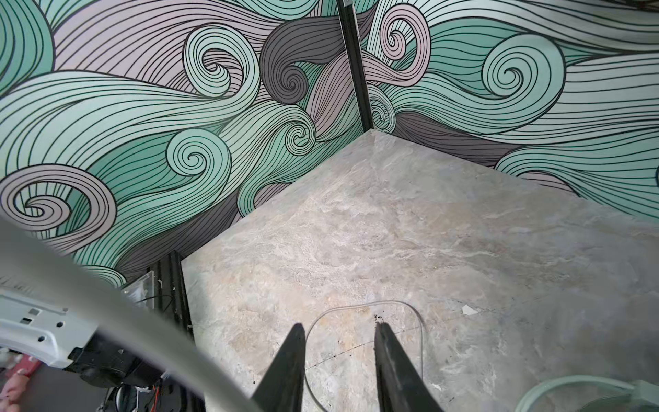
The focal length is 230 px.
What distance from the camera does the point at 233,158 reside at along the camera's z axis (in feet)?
2.166

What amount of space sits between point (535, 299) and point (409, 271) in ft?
0.601

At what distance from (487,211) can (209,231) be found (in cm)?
73.4

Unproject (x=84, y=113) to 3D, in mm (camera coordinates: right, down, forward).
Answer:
(-508, -167, 463)

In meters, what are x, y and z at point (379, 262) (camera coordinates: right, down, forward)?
(0.081, 0.110, 0.459)

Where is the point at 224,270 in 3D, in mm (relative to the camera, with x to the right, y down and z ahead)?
(-275, 153, 559)

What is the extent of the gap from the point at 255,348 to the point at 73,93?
1.861ft

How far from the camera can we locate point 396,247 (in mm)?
472

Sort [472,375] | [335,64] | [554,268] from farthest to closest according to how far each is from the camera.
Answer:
[335,64], [554,268], [472,375]

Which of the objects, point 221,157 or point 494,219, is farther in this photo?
point 221,157

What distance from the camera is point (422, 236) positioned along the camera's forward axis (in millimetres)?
474

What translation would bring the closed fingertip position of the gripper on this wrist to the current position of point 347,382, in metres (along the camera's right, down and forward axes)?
(0.014, 0.195, 0.244)

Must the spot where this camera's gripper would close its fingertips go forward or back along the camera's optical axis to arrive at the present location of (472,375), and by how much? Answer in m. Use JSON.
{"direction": "forward", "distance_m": 0.211}

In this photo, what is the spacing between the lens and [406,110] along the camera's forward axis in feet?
2.295

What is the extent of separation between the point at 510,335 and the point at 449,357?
0.089 meters

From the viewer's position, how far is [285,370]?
0.223 ft

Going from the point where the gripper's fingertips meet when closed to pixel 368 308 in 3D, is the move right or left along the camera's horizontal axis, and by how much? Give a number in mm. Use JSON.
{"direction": "right", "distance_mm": 52}

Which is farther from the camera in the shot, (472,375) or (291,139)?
(291,139)

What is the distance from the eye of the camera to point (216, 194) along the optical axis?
672mm

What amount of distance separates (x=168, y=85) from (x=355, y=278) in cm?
56.7

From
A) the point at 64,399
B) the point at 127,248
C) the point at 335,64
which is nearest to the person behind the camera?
the point at 64,399

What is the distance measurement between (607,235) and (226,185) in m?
0.831

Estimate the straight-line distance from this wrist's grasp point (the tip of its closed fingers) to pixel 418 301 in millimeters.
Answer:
340

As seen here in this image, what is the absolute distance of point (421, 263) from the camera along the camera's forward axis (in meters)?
0.434

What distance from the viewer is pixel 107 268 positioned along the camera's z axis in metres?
0.589

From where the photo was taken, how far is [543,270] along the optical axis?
370mm

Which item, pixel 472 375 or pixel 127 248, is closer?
pixel 472 375
